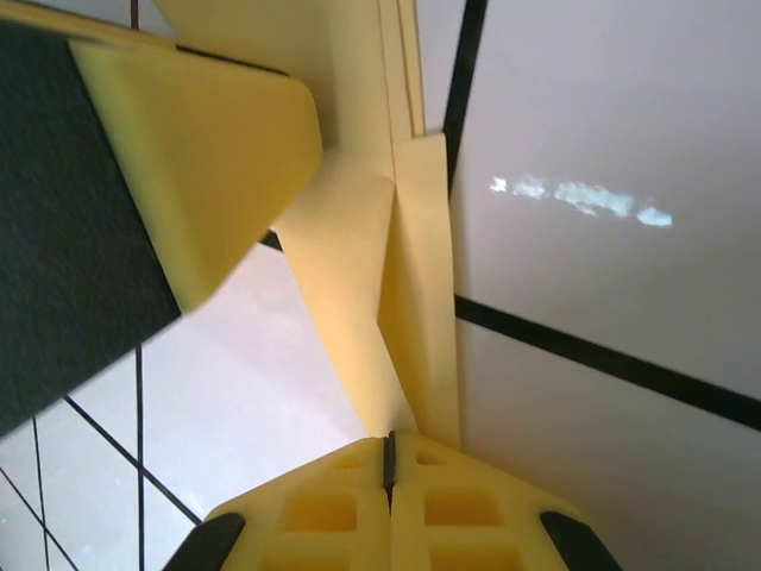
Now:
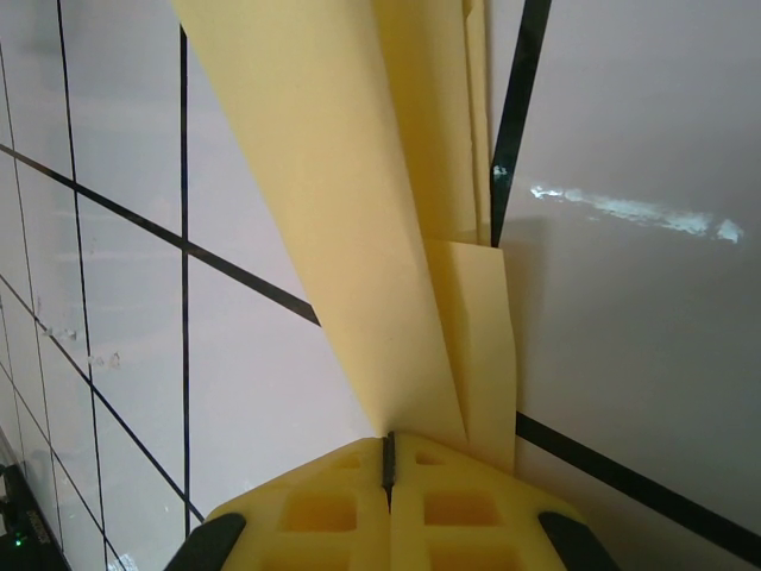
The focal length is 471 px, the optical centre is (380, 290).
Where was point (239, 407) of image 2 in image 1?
[198, 353]
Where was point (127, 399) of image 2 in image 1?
hidden
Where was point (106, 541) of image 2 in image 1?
[47, 533]
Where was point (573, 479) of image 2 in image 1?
[534, 359]
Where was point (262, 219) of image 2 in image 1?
hidden
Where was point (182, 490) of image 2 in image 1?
[135, 457]
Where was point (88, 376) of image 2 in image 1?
hidden
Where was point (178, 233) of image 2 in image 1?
hidden
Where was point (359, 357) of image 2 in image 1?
[325, 273]
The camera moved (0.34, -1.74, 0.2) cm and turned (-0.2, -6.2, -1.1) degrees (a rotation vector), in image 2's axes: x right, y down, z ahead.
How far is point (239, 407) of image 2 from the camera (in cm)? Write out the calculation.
Same point in image 1: (198, 353)
Lens distortion: small
With the camera's turn undone = (198, 353) rotated by (0.2, 6.2, 1.1) degrees = (253, 346)
Disparity in y = 346 - 407 = -61 px
Pixels from centre = 346 - 290 = 56 px
Depth = (focal length * move down - pixels from centre * move ahead) / disparity = (471 * (-1.74) - 56 * 0.2) / (-61) = (-819.54 - 11.2) / (-61) = -830.74 / (-61) = 13.6 cm
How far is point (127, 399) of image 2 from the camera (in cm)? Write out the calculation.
Same point in image 1: hidden, so can't triangulate
Depth by eye ~ 20.4 cm
